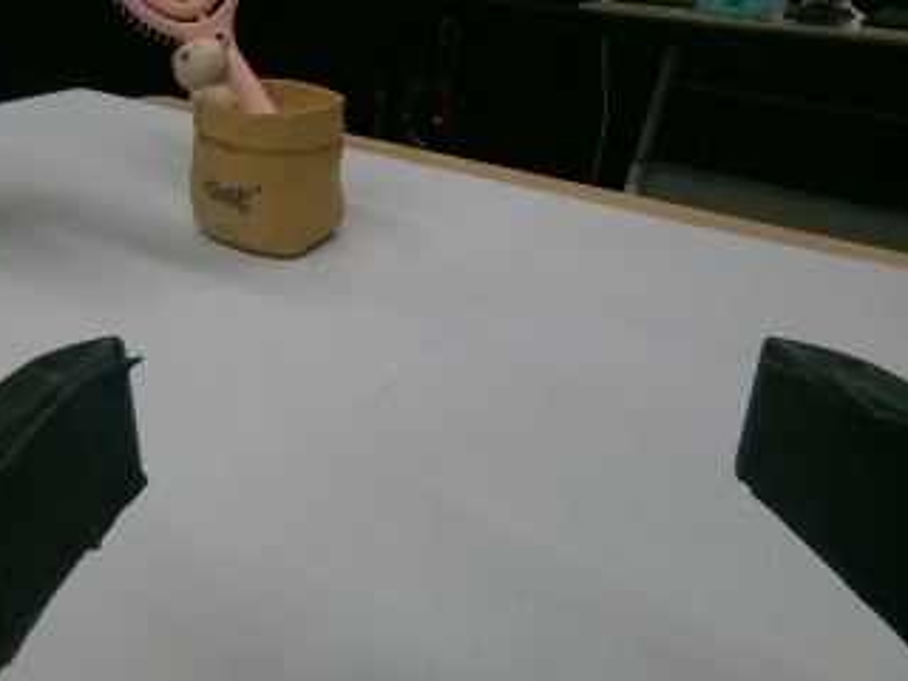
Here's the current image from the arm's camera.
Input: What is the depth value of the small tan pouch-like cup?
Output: 0.308 metres
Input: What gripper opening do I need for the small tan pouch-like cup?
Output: 0.078 metres
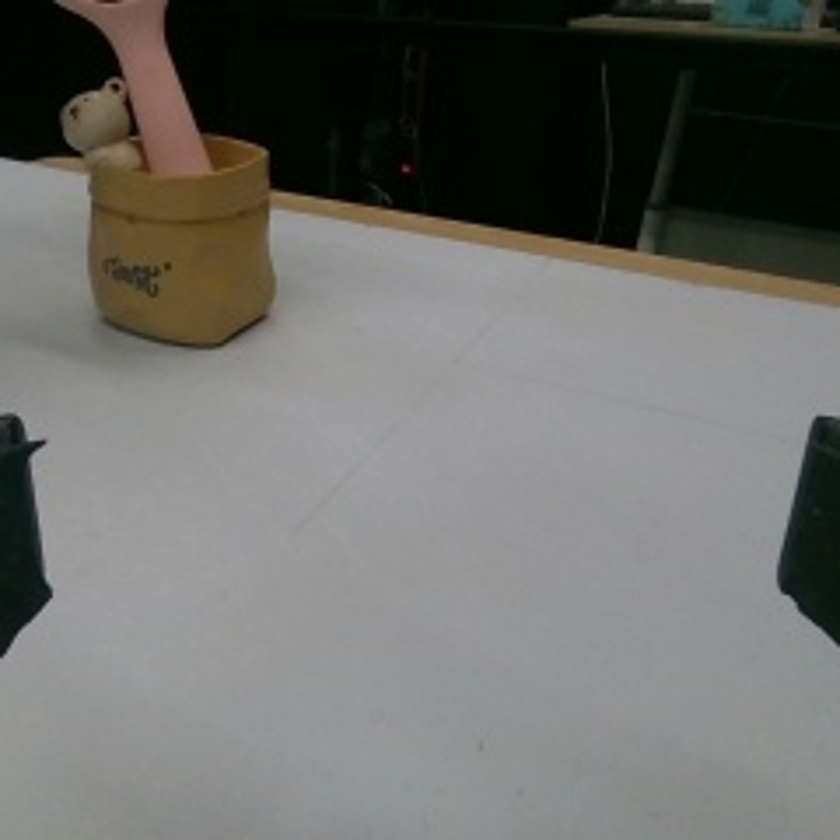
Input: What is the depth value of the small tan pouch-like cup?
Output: 0.308 metres
